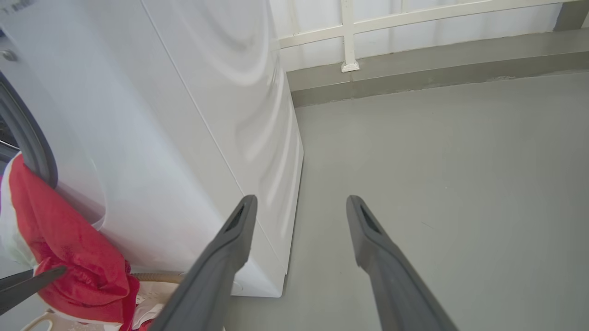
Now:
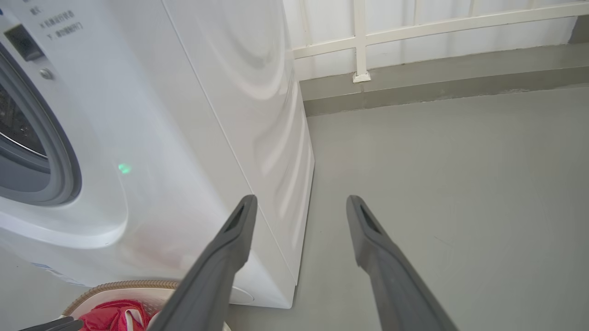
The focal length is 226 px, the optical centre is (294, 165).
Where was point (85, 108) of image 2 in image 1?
[50, 91]
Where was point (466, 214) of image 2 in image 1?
[453, 200]
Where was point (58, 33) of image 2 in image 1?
[14, 6]
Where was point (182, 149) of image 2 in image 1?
[155, 133]
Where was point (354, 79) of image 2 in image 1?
[343, 68]
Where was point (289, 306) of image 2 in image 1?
[279, 295]
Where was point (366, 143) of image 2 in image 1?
[355, 133]
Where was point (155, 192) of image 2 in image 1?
[132, 181]
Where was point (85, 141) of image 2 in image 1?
[56, 129]
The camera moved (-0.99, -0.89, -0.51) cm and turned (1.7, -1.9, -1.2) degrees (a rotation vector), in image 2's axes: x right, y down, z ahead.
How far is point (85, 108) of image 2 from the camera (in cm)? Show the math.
Match in image 1: (50, 91)
Lens distortion: too large to triangulate
Estimated depth ≈ 15.9 cm
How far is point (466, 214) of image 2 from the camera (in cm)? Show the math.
Match in image 1: (453, 200)
Lens distortion: small
With the camera's turn undone = (453, 200) rotated by (-1.7, 1.9, 1.2) degrees = (465, 211)
Disparity in y = 211 - 214 = -3 px, too small to triangulate
Estimated depth ≈ 48.9 cm
